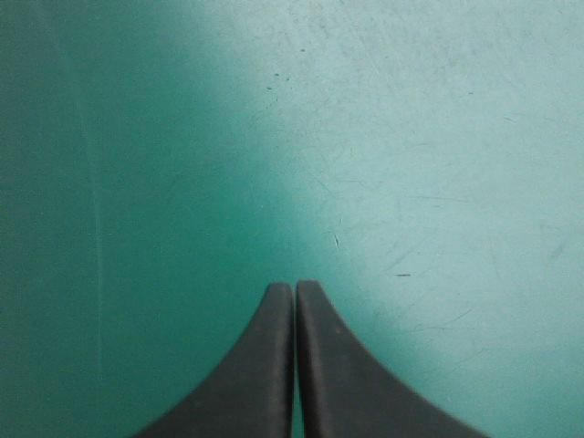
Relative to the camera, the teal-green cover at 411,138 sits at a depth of 0.34 m.
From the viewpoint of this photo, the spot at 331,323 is 0.09 m away.
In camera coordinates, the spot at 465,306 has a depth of 0.30 m.
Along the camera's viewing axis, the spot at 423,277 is 0.31 m out.
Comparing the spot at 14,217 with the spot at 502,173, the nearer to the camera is the spot at 502,173.
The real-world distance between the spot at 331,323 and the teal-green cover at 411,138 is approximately 0.27 m.
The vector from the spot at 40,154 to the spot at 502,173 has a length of 0.38 m.
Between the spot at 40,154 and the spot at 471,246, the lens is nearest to the spot at 471,246.
